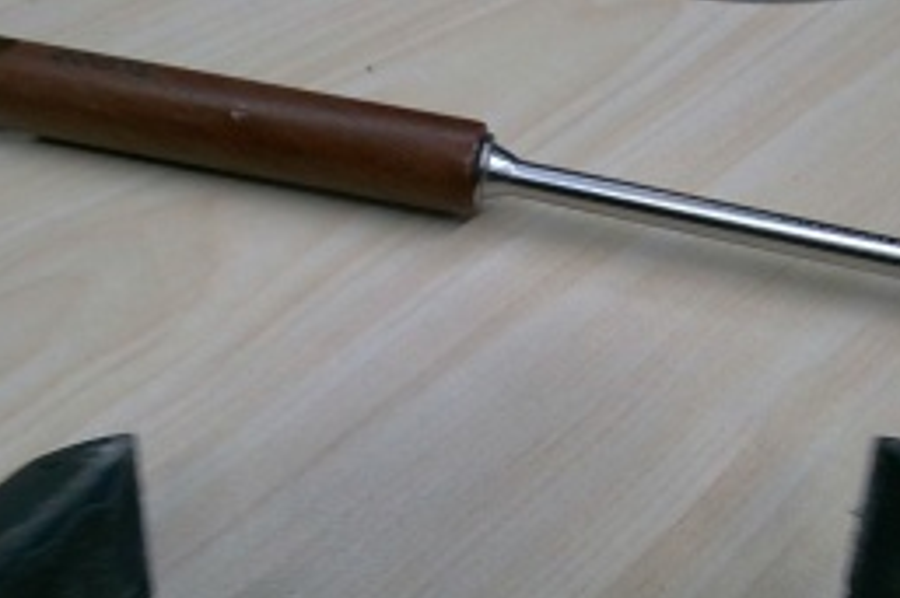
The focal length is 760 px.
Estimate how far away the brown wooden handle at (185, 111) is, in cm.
14.9
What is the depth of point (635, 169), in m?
0.166
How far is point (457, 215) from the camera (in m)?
0.156
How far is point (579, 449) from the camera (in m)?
0.129
